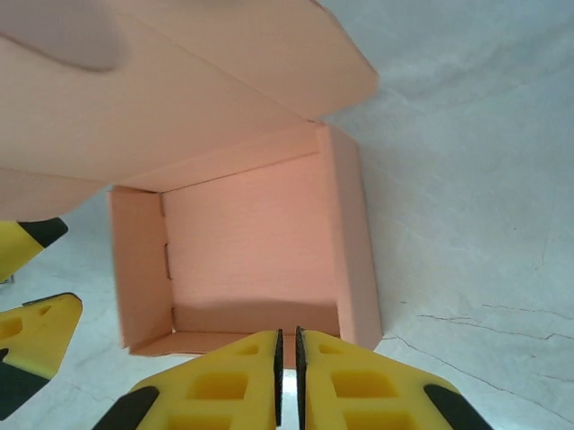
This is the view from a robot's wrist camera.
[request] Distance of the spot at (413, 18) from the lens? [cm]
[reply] 16.8 centimetres
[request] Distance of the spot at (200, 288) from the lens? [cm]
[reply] 23.6 centimetres
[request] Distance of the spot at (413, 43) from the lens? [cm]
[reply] 16.8 centimetres
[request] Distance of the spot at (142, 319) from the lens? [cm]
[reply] 22.7 centimetres
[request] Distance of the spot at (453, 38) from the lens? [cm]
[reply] 15.9 centimetres
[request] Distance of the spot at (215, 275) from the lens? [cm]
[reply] 22.9 centimetres
